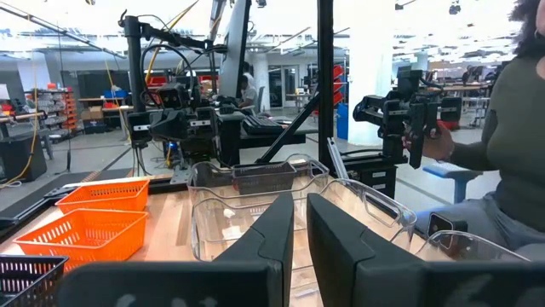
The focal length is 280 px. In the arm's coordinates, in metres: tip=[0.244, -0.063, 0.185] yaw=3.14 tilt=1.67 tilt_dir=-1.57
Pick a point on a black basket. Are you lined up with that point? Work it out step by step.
Black basket: pixel (31, 273)
Where the gripper would land if lowered straight down: below the picture
Offset right in the picture: about -0.329 m
Offset up in the picture: about 0.198 m
Picture right, in the arm's axes = (cos(yaw), sin(yaw)) = (cos(3.14), sin(3.14)) = (-1.000, 0.002)
Picture up, in the arm's axes = (-sin(yaw), cos(yaw)) = (-0.002, -1.000)
Move = offset right * picture right + offset up * picture up = -0.329 * (-1.000, 0.002) + 0.198 * (-0.002, -1.000) = (0.329, -0.199) m
Goal = tip + move = (0.244, -0.063) + (0.329, -0.199) = (0.573, -0.262) m
Distance to move = sqrt(0.329^2 + (-0.199)^2) = 0.385 m
Lined up (within 0.02 m)? 0.385 >= 0.02, so no
